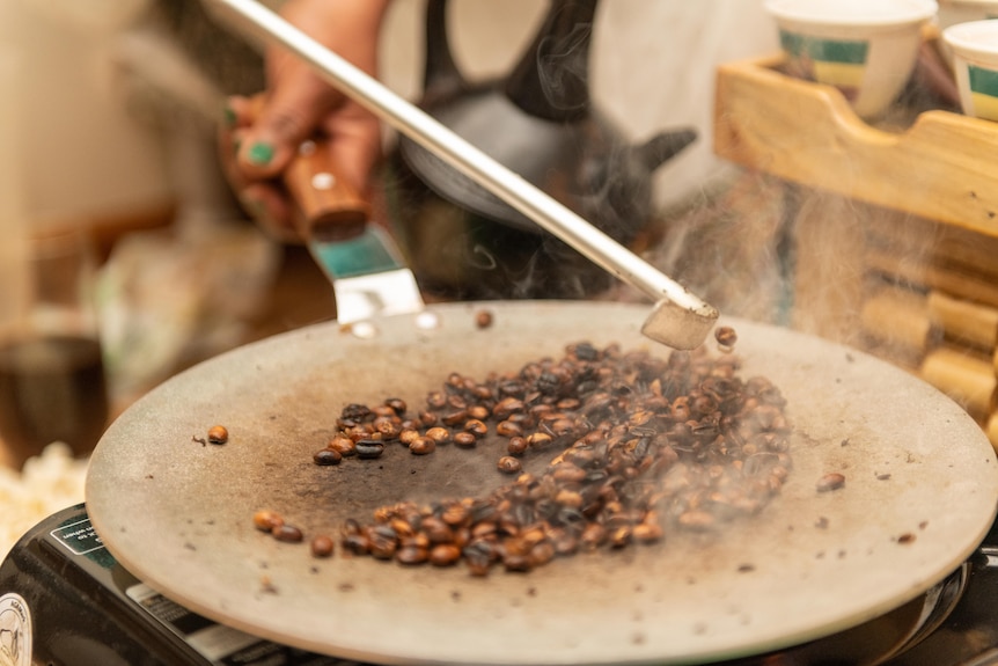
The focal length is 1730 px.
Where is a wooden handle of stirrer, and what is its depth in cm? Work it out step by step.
Position in the image: (321, 191)
Endpoints: (259, 95), (351, 238)
Apparent size = √((351 - 259)² + (238 - 95)²) = 170 px
True size ≈ 8.0 cm
Depth = focal length × true size / apparent size = 1730 × 8.0 / 170 = 81.4 cm
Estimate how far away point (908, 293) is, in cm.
77.8
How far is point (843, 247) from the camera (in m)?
0.796
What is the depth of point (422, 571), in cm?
61.5
